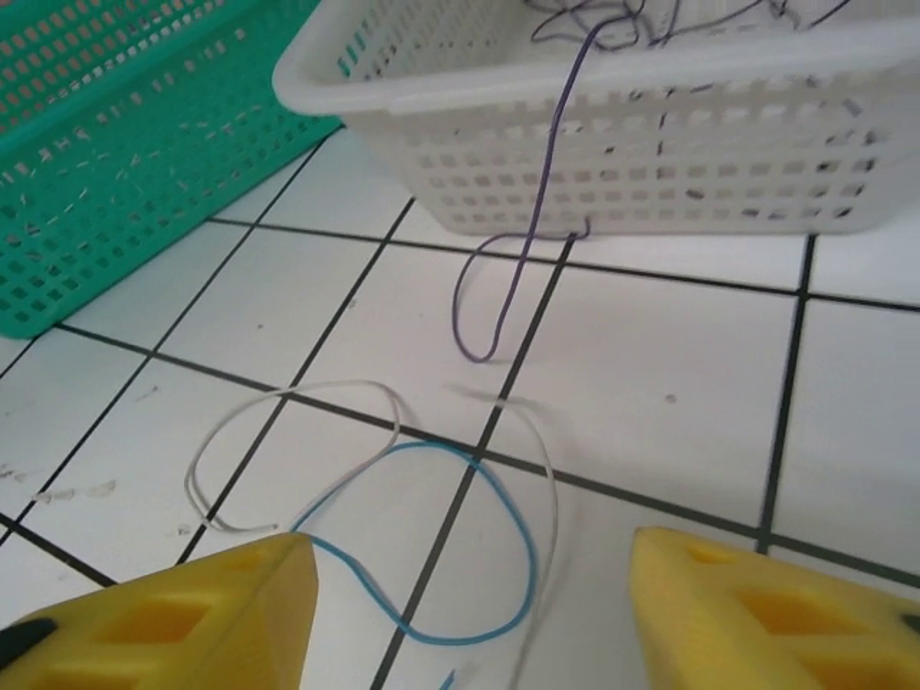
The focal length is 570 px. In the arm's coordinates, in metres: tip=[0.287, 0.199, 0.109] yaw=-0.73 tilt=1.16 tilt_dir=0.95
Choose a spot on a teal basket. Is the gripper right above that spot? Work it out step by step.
Teal basket: pixel (141, 115)
Spot straight below the gripper: (560, 672)
Offset right in the image ≈ -0.176 m
Offset up in the image ≈ 0.251 m
Image right, in the arm's axes = (cos(yaw), sin(yaw)) = (cos(-0.73), sin(-0.73)) = (0.745, -0.667)
Image up, in the arm's axes = (-sin(yaw), cos(yaw)) = (0.667, 0.745)
Move = offset right × image right + offset up × image up = -0.176 × (0.745, -0.667) + 0.251 × (0.667, 0.745) = (0.036, 0.304) m
New position = tip + move = (0.287, 0.199) + (0.036, 0.304) = (0.323, 0.503) m
Distance to move = √(0.036² + 0.304²) = 0.306 m
Lined up (within 0.02 m)? 0.306 ≥ 0.02, so no
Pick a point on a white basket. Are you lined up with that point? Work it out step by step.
White basket: pixel (755, 128)
Spot straight below the gripper: (560, 672)
Offset right in the image ≈ 0.090 m
Offset up in the image ≈ 0.135 m
Image right, in the arm's axes = (cos(yaw), sin(yaw)) = (cos(-0.73), sin(-0.73)) = (0.745, -0.667)
Image up, in the arm's axes = (-sin(yaw), cos(yaw)) = (0.667, 0.745)
Move = offset right × image right + offset up × image up = 0.090 × (0.745, -0.667) + 0.135 × (0.667, 0.745) = (0.157, 0.041) m
New position = tip + move = (0.287, 0.199) + (0.157, 0.041) = (0.444, 0.240) m
Distance to move = √(0.157² + 0.041²) = 0.162 m
Lined up (within 0.02 m)? 0.162 ≥ 0.02, so no
